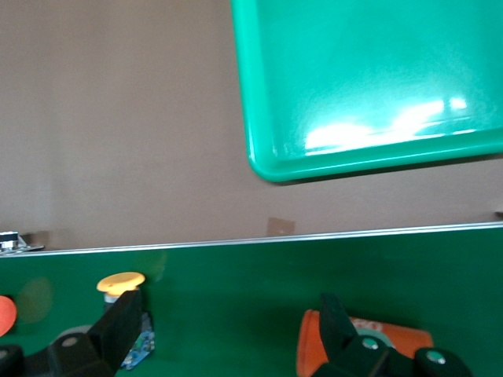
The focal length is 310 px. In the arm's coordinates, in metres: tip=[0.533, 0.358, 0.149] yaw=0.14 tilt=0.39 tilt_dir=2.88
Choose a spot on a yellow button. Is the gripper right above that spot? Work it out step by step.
Yellow button: pixel (115, 284)
Spot straight below the gripper: (276, 267)
Gap right in the image: about -0.141 m
Gap up in the image: about -0.020 m
Image right, in the arm's axes = (cos(yaw), sin(yaw)) = (cos(0.14), sin(0.14)) = (0.990, 0.140)
Image up, in the arm's axes = (-sin(yaw), cos(yaw)) = (-0.140, 0.990)
Move = gap right * image right + gap up * image up = -0.141 * (0.990, 0.140) + (-0.020) * (-0.140, 0.990) = (-0.137, -0.040) m
Target = tip + move = (0.533, 0.358) + (-0.137, -0.040) = (0.396, 0.318) m
Length of the move = sqrt((-0.137)^2 + (-0.040)^2) = 0.143 m
Lined up (within 0.02 m)? 0.143 >= 0.02, so no
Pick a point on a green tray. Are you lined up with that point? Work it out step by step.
Green tray: pixel (355, 86)
Spot straight below the gripper: (276, 267)
Gap right in the image: about 0.063 m
Gap up in the image: about 0.161 m
Image right, in the arm's axes = (cos(yaw), sin(yaw)) = (cos(0.14), sin(0.14)) = (0.990, 0.140)
Image up, in the arm's axes = (-sin(yaw), cos(yaw)) = (-0.140, 0.990)
Move = gap right * image right + gap up * image up = 0.063 * (0.990, 0.140) + 0.161 * (-0.140, 0.990) = (0.040, 0.168) m
Target = tip + move = (0.533, 0.358) + (0.040, 0.168) = (0.573, 0.526) m
Length of the move = sqrt(0.040^2 + 0.168^2) = 0.173 m
Lined up (within 0.02 m)? 0.173 >= 0.02, so no
